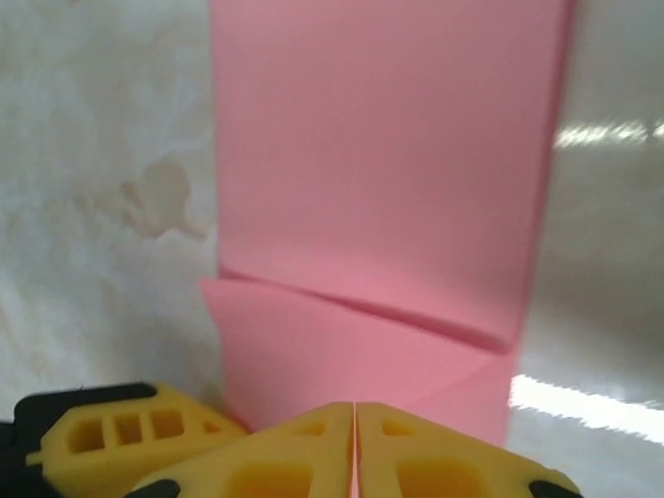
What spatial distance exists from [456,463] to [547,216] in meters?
0.054

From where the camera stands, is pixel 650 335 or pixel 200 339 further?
pixel 200 339

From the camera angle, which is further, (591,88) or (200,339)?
(200,339)

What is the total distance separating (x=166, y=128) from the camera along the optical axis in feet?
0.536

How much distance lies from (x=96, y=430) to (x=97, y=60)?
0.395 ft

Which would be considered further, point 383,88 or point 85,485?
point 85,485

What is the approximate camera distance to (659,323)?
0.305 feet

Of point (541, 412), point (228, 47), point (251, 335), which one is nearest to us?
point (541, 412)

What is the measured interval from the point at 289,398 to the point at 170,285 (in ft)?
0.194

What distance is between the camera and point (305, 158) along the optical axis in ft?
0.436

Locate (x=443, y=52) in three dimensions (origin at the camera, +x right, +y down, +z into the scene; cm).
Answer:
(2.3, -4.1, 10.5)

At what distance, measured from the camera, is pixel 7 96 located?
8.70 inches

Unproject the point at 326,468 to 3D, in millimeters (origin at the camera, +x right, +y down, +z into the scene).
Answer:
(-1, 29, 68)

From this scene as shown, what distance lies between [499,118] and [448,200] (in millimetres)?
21

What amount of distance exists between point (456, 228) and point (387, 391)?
0.050 m

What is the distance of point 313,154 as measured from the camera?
5.16 inches

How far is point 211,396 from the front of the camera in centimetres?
18.4

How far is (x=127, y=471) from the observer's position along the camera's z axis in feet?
0.485

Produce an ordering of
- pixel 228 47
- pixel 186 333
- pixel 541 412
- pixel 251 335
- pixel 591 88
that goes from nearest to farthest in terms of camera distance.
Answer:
pixel 591 88 → pixel 541 412 → pixel 228 47 → pixel 251 335 → pixel 186 333

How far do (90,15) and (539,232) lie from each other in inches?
6.30

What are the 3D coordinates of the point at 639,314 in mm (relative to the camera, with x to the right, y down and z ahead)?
(58, 12, 95)

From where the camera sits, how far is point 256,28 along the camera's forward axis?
0.433 feet

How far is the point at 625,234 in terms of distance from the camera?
3.65 inches
